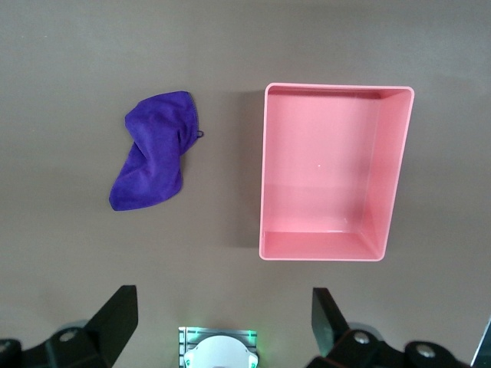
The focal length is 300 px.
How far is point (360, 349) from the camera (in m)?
0.10
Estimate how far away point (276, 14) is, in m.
0.53
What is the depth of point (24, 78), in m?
0.56
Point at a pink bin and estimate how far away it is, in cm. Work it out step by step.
Position in the image: (334, 138)
Endpoints: (262, 170), (398, 175)
Apparent size = √((398 − 262)² + (175 − 170)²) = 136 px
Real size ≈ 25.3 cm
Distance = focal length × real size ÷ apparent size = 300 × 25.3 ÷ 136 = 55.8 cm
